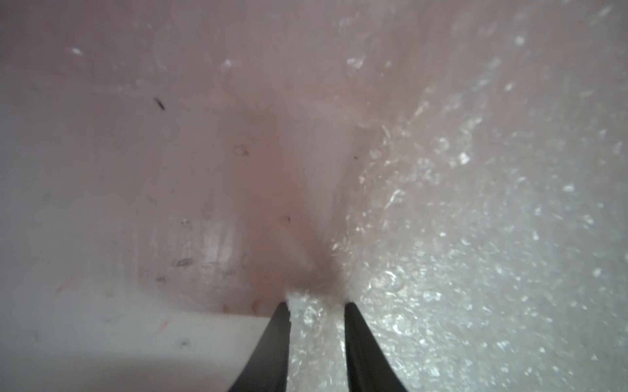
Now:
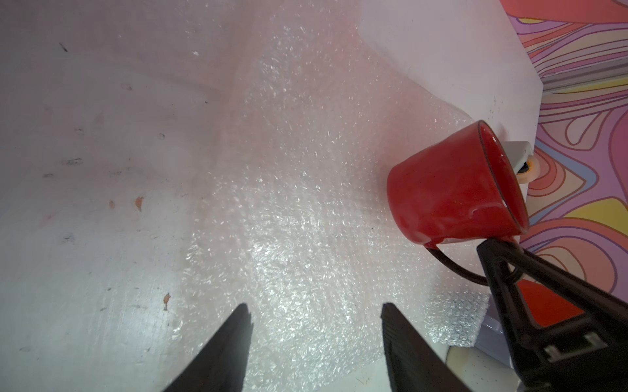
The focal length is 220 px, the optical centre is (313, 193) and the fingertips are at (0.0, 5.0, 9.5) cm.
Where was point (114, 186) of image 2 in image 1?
[229, 289]
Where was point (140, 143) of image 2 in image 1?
[258, 232]
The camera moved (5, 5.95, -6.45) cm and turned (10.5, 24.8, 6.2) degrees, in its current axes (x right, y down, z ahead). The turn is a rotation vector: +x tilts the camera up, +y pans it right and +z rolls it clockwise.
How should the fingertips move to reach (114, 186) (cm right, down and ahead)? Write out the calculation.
Same point in image 1: (229, 289)
Lens distortion: small
With the camera's turn undone = (229, 289) rotated by (-10.5, -24.8, -6.2) degrees = (84, 409)
Shift in y = 409 - 186 = 223 px
Pixels from centre = 409 - 193 = 216 px
Depth = (focal length · move down - pixels from centre · move ahead) / shift = (220 · 5.95 - 216 · (-6.45)) / 223 = (1309 - (-1393.2)) / 223 = 2702.2 / 223 = 12.1 cm
Right of the camera = (x - centre x) · depth / focal length = (114 - 313) · 12.1 / 220 = -10.9 cm
Down from the camera = (y - centre y) · depth / focal length = (186 - 193) · 12.1 / 220 = -0.4 cm
Offset = (right, down, depth) - fingertips = (-10.9, -0.4, 12.1) - (0.0, 5.0, 9.5) = (-10.9, -5.4, 2.6) cm
Would the fingertips close on that exact spot? no
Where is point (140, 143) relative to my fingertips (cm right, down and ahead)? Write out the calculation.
Same point in image 1: (258, 232)
Lens distortion: small
With the camera's turn undone = (258, 232) rotated by (-10.5, -24.8, -6.2) degrees = (137, 306)
Shift in y = 306 - 143 = 163 px
Pixels from centre = 306 - 193 = 113 px
Depth = (focal length · move down - pixels from centre · move ahead) / shift = (220 · 5.95 - 113 · (-6.45)) / 163 = (1309 - (-728.85)) / 163 = 2037.85 / 163 = 12.5 cm
Right of the camera ≈ -9.9 cm
Down from the camera ≈ -2.6 cm
Offset = (right, down, depth) - fingertips = (-9.9, -2.6, 12.5) - (0.0, 5.0, 9.5) = (-9.9, -7.6, 3.0) cm
Would the fingertips close on that exact spot? no
